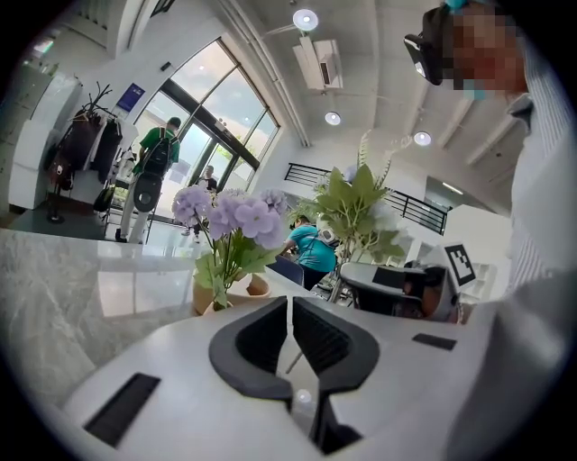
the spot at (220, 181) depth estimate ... 361 cm
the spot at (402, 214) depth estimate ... 387 cm
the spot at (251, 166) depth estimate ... 437 cm
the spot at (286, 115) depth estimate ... 422 cm
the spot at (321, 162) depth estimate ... 527 cm
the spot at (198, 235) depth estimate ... 309 cm
